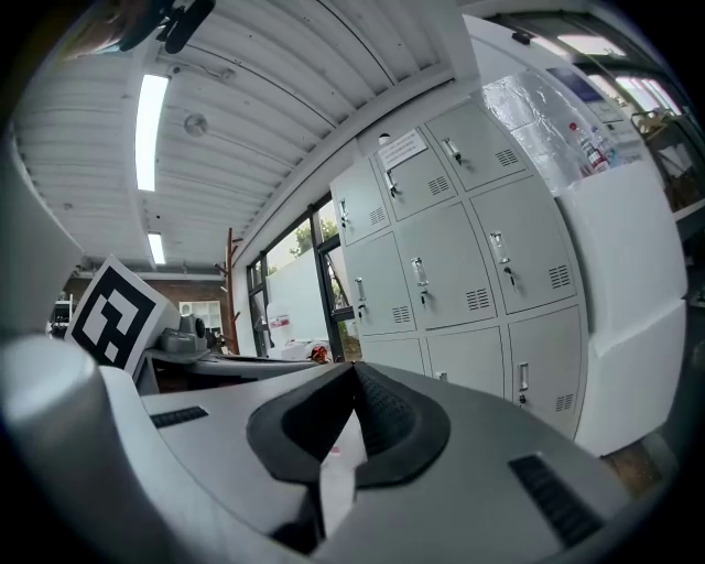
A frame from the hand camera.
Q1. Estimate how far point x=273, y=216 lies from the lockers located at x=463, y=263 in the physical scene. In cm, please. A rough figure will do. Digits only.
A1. 256

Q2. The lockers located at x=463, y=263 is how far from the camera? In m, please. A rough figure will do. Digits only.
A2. 0.51

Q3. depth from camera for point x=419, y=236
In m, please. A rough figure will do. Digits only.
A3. 0.61

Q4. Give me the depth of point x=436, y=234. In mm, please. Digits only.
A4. 569

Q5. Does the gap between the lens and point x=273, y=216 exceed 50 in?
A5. yes

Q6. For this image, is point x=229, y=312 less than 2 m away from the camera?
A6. yes

